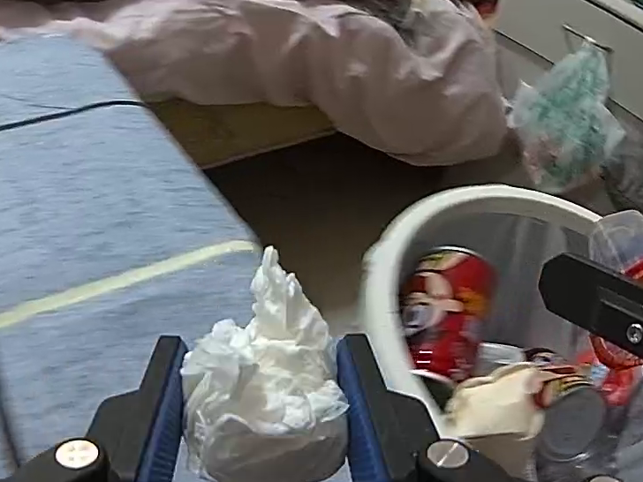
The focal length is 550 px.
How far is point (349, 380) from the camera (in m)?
0.10
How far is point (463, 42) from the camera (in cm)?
85.2
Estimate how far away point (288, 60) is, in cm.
70.4
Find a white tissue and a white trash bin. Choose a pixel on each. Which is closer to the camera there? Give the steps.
White tissue: at (264, 402), depth ~ 8.8 cm
White trash bin: at (510, 226), depth ~ 34.3 cm
Compare the depths: 8.8 < 34.3
Answer: white tissue
